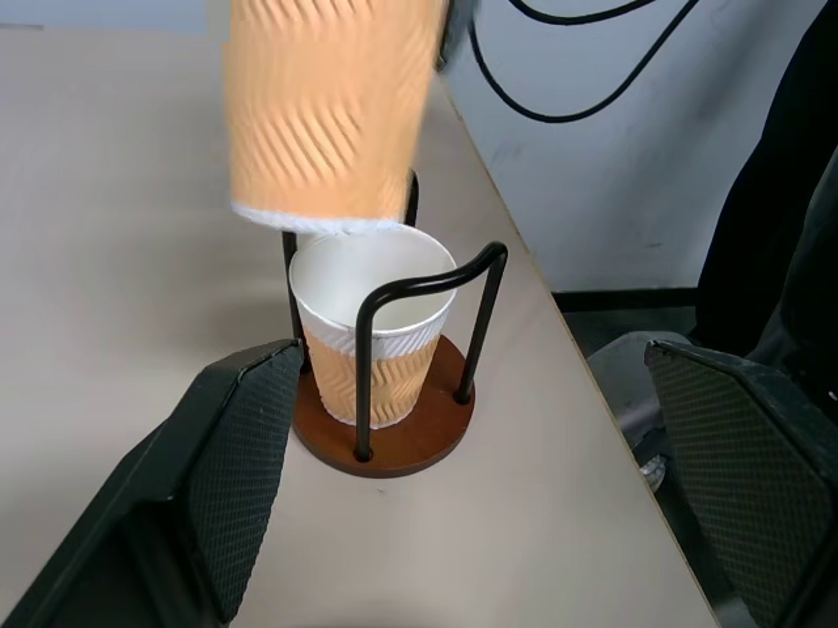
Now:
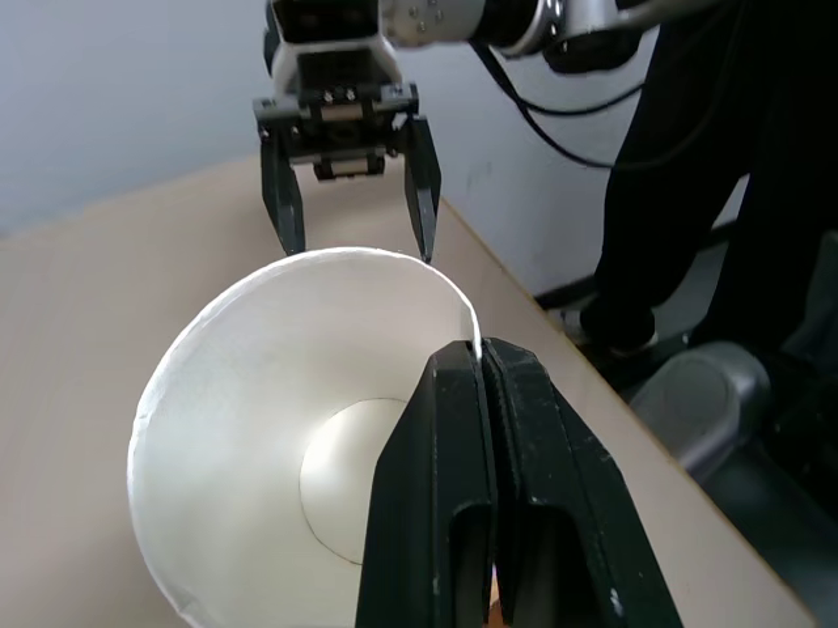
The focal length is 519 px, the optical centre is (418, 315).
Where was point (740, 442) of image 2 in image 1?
[663, 428]
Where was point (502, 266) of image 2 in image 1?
[499, 194]
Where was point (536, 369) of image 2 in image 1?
on the gripper
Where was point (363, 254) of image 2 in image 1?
moved
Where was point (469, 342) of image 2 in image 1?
on the gripper
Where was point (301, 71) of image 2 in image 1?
out of view
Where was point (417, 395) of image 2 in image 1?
on the gripper
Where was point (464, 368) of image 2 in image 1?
on the gripper
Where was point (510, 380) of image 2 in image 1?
on the gripper
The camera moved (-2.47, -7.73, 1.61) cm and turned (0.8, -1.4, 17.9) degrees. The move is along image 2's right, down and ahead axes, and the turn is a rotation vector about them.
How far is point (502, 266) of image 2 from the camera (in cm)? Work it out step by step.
In image 1: (499, 194)
Lens distortion: small
Without the rotation = (499, 194) rotated by (-0.8, 1.4, -17.9) degrees = (471, 180)
Disparity in y = 180 - 266 = -86 px
Pixels from centre = 180 - 315 = -135 px
Depth = (focal length * move down - pixels from centre * move ahead) / disparity = (519 * (-7.73) - (-135) * 1.61) / (-86) = (-4011.87 - (-217.35)) / (-86) = -3794.52 / (-86) = 44.1 cm
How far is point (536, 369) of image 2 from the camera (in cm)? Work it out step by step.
In image 1: it moves with the camera, so can't triangulate
Depth by eye ≈ 7.7 cm
